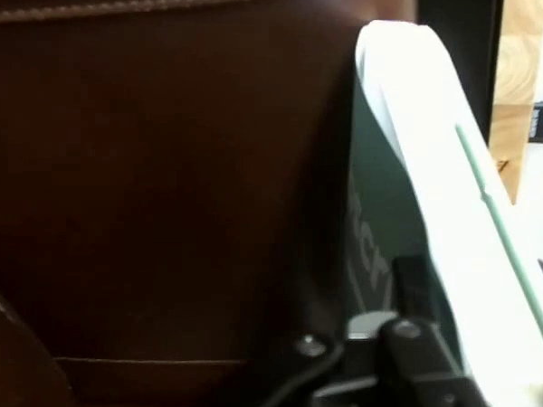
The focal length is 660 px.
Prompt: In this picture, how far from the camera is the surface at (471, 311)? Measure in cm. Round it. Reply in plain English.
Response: From the viewpoint of this photo, the surface at (471, 311) is 14 cm away.

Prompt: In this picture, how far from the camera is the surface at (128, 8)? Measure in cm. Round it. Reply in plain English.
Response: From the viewpoint of this photo, the surface at (128, 8) is 23 cm away.

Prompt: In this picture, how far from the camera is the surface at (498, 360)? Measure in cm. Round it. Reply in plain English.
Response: From the viewpoint of this photo, the surface at (498, 360) is 13 cm away.

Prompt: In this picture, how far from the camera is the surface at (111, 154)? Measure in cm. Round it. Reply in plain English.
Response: From the viewpoint of this photo, the surface at (111, 154) is 29 cm away.

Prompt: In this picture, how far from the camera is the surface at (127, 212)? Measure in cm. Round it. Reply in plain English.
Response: From the viewpoint of this photo, the surface at (127, 212) is 32 cm away.

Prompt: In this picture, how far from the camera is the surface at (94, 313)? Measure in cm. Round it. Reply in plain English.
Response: From the viewpoint of this photo, the surface at (94, 313) is 40 cm away.

